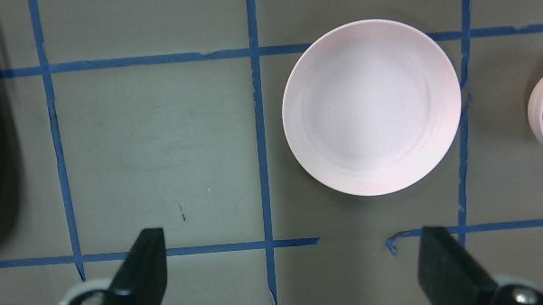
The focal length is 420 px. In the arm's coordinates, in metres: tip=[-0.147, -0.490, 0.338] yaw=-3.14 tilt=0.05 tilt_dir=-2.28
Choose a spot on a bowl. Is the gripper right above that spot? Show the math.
Bowl: pixel (371, 103)
Going straight down, the gripper lands at: (268, 119)
Offset right in the picture ≈ 0.119 m
Offset up in the picture ≈ 0.017 m
Picture right, in the arm's axes = (cos(yaw), sin(yaw)) = (cos(-3.14), sin(-3.14)) = (-1.000, -0.002)
Picture up, in the arm's axes = (-sin(yaw), cos(yaw)) = (0.002, -1.000)
Move = offset right × picture right + offset up × picture up = 0.119 × (-1.000, -0.002) + 0.017 × (0.002, -1.000) = (-0.119, -0.017) m
New position = tip + move = (-0.147, -0.490) + (-0.119, -0.017) = (-0.266, -0.507) m
Distance to move = √((-0.119)² + (-0.017)²) = 0.120 m
Lined up (within 0.02 m)? 0.120 ≥ 0.02, so no
